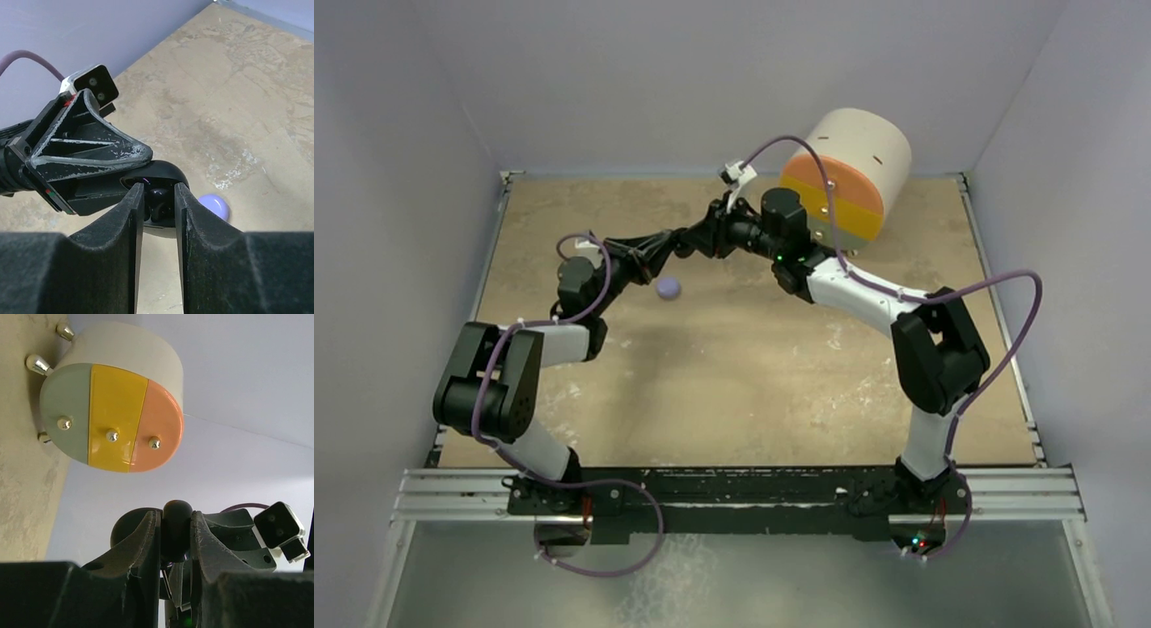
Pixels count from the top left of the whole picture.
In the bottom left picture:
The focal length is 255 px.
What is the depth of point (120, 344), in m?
0.41
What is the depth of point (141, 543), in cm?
9.4
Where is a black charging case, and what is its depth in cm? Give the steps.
Location: (176, 526)
Endpoints: (173, 562), (178, 500)
Size in the image = sqrt((178 - 173)^2 + (562 - 500)^2) = 62 px
Physical size ≈ 3.3 cm
Distance from the camera = focal length * physical size / size in the image = 255 * 3.3 / 62 = 13.6 cm
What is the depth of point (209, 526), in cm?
20.9
